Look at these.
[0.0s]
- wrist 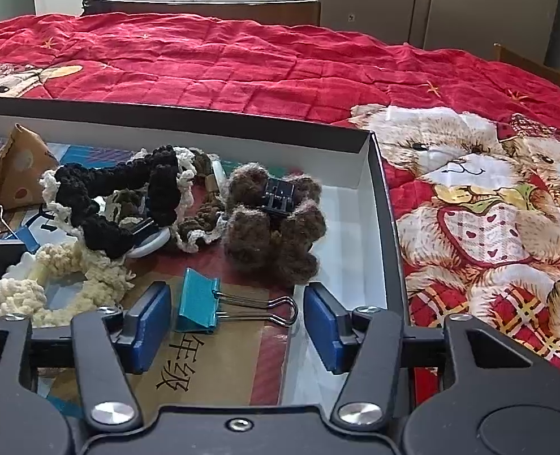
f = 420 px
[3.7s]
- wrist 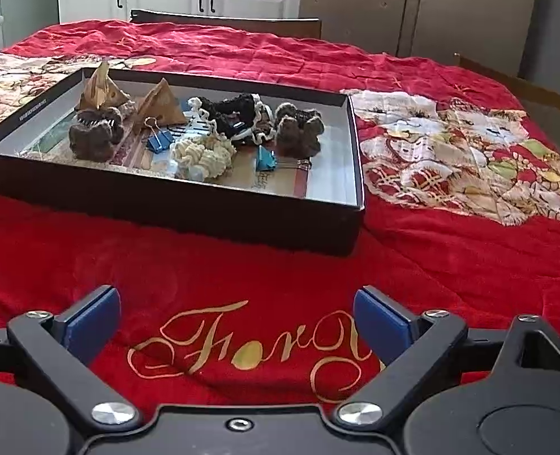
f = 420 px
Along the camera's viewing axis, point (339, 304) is 25.6 centimeters out.
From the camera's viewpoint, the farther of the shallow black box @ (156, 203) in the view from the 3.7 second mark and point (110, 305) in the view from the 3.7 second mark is the shallow black box @ (156, 203) in the view from the 3.7 second mark.
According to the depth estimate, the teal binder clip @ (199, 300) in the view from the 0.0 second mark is 16.6 centimeters from the camera.
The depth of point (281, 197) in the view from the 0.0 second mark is 18.3 centimeters.
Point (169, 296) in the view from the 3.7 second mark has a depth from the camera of 24.5 centimeters.
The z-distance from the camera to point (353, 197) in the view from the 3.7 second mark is 31.1 centimeters.
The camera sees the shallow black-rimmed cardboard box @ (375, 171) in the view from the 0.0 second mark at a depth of 21.5 centimeters.
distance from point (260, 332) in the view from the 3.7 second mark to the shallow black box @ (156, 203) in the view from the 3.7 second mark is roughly 11.6 centimeters
